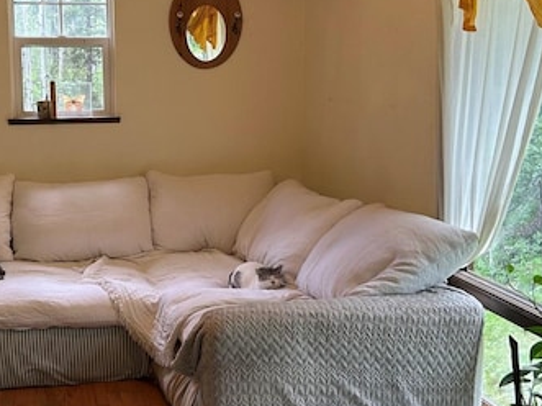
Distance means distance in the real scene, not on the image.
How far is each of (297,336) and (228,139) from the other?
6.90ft

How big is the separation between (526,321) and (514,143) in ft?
1.98

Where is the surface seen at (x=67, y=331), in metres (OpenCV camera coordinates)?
(-0.90, 0.57, 3.18)

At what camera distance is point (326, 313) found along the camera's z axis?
2.52 metres

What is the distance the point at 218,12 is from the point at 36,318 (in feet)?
6.91

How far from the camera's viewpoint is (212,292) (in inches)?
116

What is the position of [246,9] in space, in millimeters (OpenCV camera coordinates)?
(-145, -1149, 4273)

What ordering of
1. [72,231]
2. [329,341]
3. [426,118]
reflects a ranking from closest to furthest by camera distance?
[329,341]
[426,118]
[72,231]

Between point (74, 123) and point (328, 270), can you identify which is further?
point (74, 123)

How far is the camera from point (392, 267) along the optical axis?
8.86 ft

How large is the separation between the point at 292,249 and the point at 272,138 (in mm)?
1274

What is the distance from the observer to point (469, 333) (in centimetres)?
267

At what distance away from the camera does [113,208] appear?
388cm

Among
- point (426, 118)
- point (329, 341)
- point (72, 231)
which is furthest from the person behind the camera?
point (72, 231)

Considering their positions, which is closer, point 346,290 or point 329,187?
point 346,290

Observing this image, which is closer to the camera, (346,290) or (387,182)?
(346,290)

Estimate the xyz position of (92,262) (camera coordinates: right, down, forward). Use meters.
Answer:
(-0.93, 0.31, 3.73)

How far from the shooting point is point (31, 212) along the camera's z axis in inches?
147

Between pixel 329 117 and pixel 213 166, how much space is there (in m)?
0.76

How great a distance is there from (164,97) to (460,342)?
227cm

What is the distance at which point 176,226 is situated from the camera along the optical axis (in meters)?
3.98

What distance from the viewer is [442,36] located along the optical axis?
2.92 metres

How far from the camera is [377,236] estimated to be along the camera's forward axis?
2.85 metres
